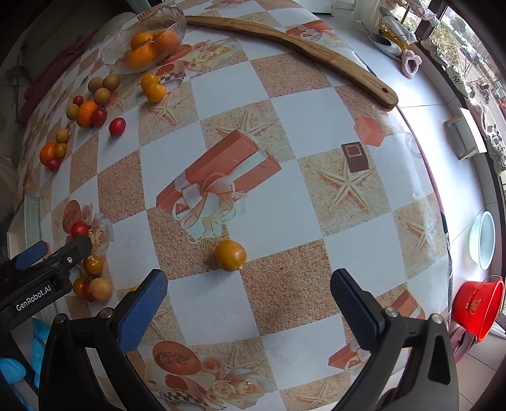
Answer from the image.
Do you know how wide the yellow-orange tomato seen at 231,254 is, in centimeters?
I'd estimate 1.9 centimeters.
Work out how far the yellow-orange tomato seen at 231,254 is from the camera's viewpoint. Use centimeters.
12.5 centimeters, roughly.
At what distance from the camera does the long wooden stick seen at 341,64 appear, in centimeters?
That's 13.5 centimeters.
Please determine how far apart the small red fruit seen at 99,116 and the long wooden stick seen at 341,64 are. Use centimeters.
About 27.8 centimeters, straight-line.
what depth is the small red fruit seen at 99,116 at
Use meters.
The small red fruit seen at 99,116 sits about 0.160 meters away.
